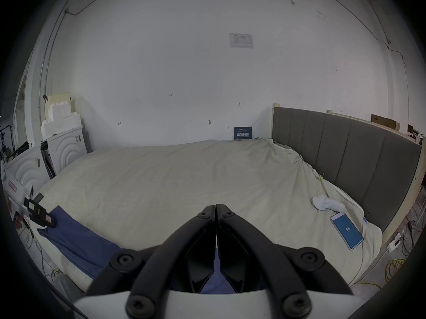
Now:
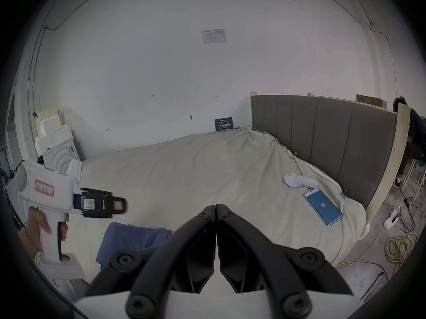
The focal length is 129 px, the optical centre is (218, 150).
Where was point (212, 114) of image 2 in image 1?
[232, 121]
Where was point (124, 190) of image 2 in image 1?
[134, 194]
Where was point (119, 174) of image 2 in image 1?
[128, 174]
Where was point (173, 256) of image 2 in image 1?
on the gripper
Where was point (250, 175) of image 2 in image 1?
[278, 194]
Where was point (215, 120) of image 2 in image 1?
[234, 128]
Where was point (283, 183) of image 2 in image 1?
[311, 205]
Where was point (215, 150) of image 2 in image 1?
[237, 161]
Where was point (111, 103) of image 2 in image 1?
[126, 97]
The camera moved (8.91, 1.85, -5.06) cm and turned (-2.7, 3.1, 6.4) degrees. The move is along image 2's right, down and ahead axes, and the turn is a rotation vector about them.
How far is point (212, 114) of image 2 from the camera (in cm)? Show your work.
In image 1: (232, 121)
Lens distortion: small
With the camera's turn undone = (232, 121) rotated by (2.7, -3.1, -6.4) degrees = (221, 114)
Shift in x = 221 - 212 = 9 px, too small to triangulate
Depth by eye ≈ 122.6 cm
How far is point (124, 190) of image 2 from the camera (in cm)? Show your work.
In image 1: (134, 194)
Lens distortion: too large to triangulate
Depth by eye ≈ 50.2 cm
